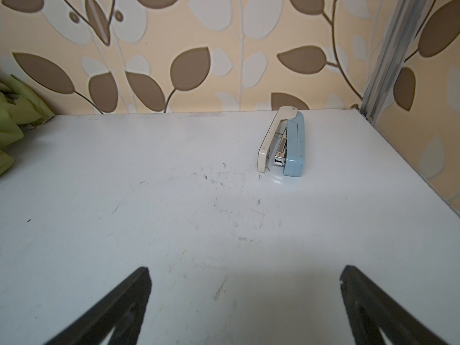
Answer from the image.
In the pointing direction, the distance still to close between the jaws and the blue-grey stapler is 26 cm.
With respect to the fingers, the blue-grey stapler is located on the right.
